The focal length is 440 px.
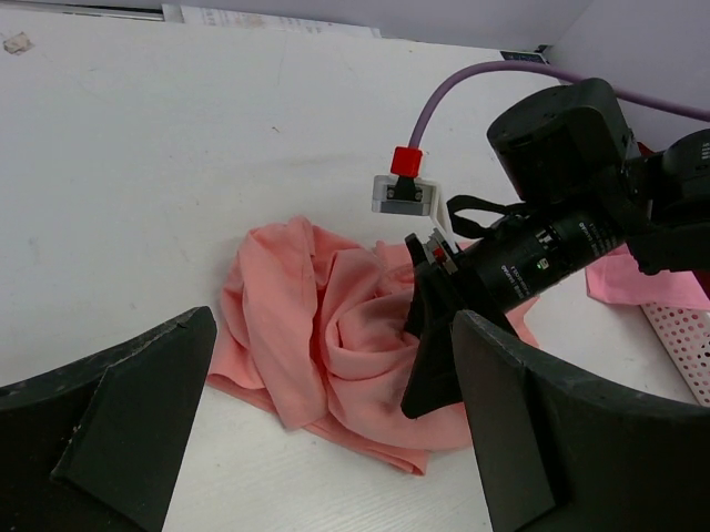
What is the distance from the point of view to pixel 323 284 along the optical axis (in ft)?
1.289

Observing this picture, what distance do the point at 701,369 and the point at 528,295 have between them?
1.392 feet

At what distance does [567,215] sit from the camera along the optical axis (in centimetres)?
26.9

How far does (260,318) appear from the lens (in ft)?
1.159

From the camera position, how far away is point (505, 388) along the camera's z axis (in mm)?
100

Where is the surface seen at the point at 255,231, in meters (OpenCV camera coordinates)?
(-0.078, -0.034, 0.376)

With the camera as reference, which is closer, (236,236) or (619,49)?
(236,236)

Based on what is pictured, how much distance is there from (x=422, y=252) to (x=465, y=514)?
0.244 metres

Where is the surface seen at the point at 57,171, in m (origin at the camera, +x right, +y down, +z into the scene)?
(-0.265, -0.091, 0.394)

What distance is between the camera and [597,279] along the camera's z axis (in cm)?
58.8

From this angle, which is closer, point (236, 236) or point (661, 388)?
point (236, 236)

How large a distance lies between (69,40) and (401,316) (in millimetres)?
453

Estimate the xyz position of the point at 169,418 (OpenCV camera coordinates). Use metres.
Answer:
(-0.047, 0.039, 0.115)

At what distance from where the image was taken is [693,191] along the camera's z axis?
234mm

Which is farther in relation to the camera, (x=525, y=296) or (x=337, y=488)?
(x=337, y=488)

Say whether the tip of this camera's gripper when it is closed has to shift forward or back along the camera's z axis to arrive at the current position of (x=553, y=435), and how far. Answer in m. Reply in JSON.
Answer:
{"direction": "back", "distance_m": 0.073}

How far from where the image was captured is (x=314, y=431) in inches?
14.72

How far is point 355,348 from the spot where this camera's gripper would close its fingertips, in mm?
219

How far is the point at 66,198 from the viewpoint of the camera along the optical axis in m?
0.385

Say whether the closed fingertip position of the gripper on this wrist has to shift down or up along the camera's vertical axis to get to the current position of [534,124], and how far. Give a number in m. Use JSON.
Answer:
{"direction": "up", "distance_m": 0.100}

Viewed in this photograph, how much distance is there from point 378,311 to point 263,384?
11.4cm

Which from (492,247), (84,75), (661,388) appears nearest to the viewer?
(492,247)

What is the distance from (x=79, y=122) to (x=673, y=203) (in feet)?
1.616

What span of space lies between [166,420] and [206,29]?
21.97 inches

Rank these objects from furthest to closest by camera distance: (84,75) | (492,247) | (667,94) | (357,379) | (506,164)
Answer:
(667,94) → (84,75) → (357,379) → (492,247) → (506,164)

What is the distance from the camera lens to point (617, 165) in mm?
243

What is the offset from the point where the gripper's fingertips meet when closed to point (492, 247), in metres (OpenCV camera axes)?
(0.104, -0.032, 0.146)
